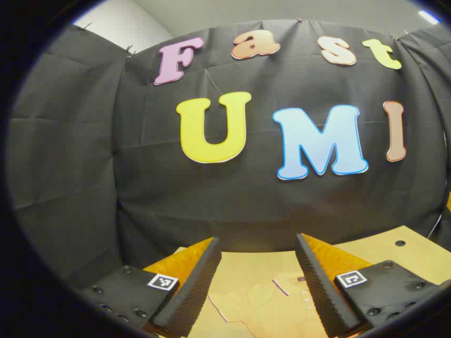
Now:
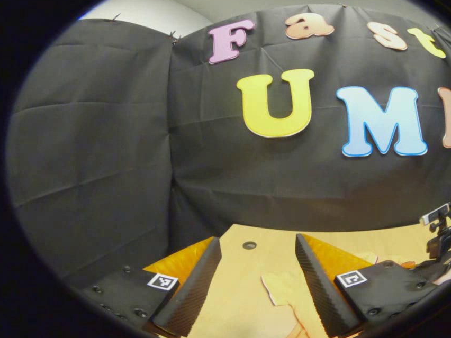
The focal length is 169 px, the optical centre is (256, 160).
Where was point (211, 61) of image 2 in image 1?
[156, 82]
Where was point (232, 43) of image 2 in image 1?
[179, 63]
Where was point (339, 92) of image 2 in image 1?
[275, 115]
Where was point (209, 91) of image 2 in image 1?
[151, 114]
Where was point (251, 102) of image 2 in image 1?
[189, 127]
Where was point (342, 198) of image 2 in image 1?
[280, 220]
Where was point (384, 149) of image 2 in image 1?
[320, 171]
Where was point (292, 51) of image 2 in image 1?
[235, 72]
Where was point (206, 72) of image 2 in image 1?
[150, 94]
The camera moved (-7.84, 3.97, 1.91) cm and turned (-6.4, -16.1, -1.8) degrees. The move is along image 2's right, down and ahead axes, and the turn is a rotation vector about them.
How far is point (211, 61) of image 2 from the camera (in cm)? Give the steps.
Match in image 1: (156, 82)
Lens distortion: too large to triangulate
Estimated depth: about 91.5 cm
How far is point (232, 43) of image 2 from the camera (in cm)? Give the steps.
Match in image 1: (179, 63)
Lens distortion: too large to triangulate
Estimated depth: about 88.1 cm
